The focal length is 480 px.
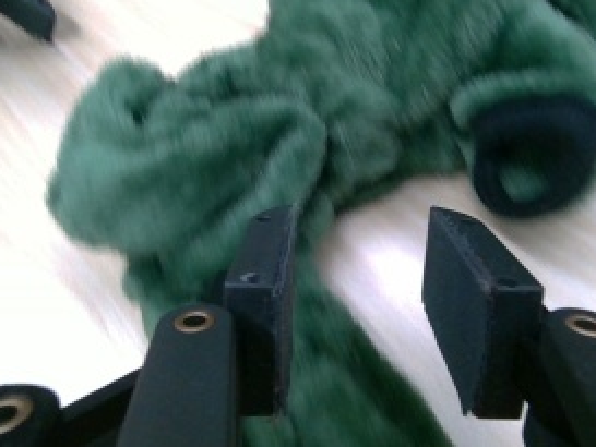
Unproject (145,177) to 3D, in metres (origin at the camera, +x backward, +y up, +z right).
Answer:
(-0.136, 0.013, -0.043)

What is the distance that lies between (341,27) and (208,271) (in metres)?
0.088

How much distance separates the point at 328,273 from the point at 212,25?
0.516 feet

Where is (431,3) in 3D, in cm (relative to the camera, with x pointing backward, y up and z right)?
(-14.2, 6.8, 4.1)

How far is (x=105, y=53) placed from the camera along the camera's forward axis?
0.246 meters

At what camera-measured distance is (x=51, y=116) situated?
0.225m

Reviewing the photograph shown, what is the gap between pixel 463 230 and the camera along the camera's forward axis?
90 millimetres

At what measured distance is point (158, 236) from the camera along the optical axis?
131 millimetres

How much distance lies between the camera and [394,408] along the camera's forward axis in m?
0.106

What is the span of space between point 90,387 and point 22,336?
35 millimetres

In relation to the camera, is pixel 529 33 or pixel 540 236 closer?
pixel 529 33

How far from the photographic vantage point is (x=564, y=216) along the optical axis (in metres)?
0.163

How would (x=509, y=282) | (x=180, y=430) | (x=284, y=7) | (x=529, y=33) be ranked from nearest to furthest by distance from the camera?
(x=180, y=430)
(x=509, y=282)
(x=529, y=33)
(x=284, y=7)

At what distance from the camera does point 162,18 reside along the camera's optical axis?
25.6 cm

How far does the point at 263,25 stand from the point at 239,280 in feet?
0.660

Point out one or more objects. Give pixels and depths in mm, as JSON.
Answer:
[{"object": "smoother dark knit cuff", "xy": [538, 149], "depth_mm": 137}, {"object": "green cloth", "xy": [365, 88], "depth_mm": 150}]

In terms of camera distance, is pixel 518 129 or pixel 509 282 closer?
pixel 509 282

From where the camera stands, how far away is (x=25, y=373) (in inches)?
6.27
